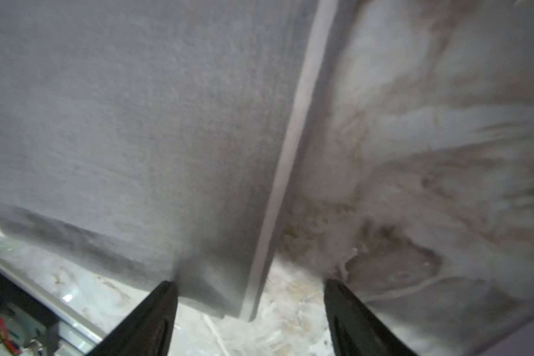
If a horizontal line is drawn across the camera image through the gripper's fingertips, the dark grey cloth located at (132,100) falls above it.
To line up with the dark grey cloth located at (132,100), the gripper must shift left.
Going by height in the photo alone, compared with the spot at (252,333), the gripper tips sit higher.
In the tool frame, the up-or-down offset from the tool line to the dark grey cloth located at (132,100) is 0.080 m up.
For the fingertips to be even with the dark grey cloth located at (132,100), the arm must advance 0.006 m.
